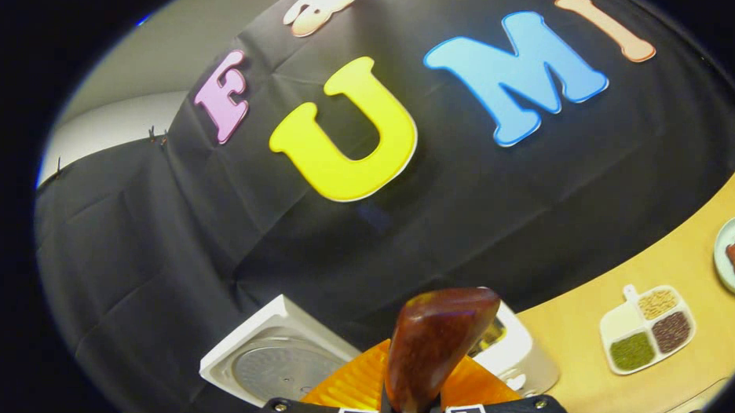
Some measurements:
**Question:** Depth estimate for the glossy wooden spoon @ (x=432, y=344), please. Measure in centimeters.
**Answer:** 5.9 centimeters.

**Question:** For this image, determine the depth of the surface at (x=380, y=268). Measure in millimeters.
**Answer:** 579 millimeters.

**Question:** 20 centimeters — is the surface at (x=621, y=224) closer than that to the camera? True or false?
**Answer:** False.

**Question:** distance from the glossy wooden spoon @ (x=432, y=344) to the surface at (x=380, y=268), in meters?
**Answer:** 0.534 meters.

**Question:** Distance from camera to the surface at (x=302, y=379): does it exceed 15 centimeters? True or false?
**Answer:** True.

